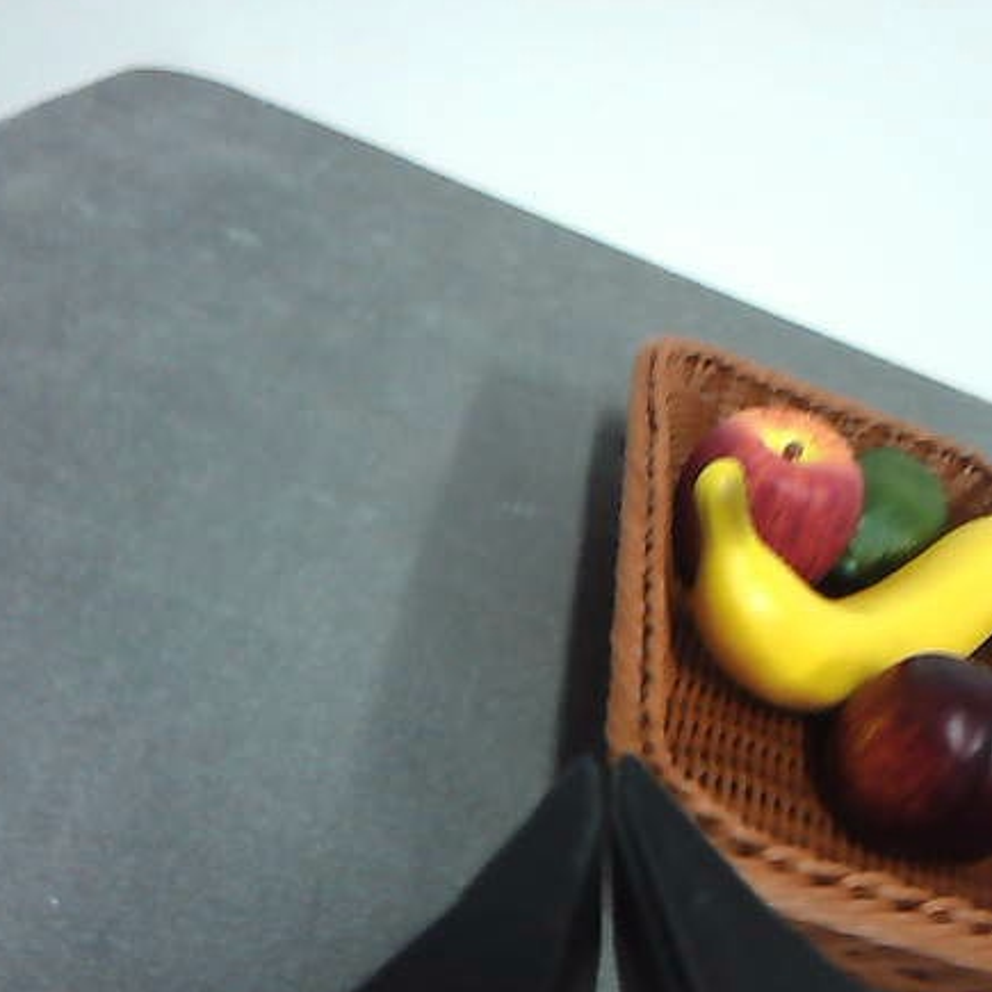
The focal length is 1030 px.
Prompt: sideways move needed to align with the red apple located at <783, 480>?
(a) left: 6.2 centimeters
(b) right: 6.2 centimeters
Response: b

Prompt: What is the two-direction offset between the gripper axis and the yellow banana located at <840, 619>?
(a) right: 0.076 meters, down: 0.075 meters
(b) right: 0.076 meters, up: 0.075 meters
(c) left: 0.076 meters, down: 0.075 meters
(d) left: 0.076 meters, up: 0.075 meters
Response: a

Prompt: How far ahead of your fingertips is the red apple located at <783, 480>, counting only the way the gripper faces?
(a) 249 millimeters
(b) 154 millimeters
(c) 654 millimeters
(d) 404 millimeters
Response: a

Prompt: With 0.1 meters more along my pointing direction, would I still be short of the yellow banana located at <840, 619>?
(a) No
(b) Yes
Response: b

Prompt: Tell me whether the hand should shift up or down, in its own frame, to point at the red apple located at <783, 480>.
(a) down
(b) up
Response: a

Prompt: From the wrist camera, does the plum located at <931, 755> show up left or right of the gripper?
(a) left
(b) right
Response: b

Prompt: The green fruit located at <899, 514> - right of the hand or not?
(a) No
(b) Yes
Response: b

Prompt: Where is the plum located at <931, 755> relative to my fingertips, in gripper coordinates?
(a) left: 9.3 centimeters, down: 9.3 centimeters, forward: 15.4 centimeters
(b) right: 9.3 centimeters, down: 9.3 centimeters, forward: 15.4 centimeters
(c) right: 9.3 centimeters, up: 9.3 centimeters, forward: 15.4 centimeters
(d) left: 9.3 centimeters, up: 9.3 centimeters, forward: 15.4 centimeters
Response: b

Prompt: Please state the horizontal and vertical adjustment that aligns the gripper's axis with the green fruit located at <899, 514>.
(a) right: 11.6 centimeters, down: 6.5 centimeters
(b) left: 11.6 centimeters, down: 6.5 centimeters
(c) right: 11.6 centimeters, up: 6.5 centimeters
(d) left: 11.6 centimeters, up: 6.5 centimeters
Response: a

